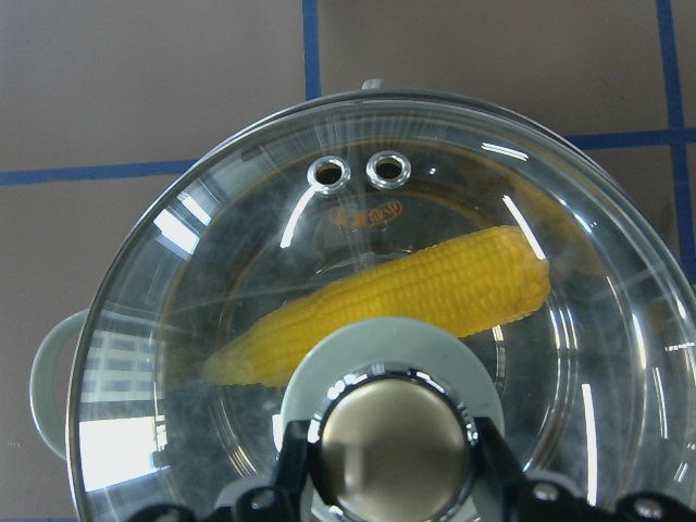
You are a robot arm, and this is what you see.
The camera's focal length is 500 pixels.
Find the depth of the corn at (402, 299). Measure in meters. 0.233 m from the camera.
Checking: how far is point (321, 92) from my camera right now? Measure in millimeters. It's roughly 344 mm from the lens.
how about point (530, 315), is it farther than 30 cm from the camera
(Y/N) N.
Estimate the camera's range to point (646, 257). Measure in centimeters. Roughly 19.2 cm from the viewpoint.
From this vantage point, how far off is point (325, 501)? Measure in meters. Close to 0.140 m.
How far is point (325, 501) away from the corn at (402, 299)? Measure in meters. It comes to 0.109 m.
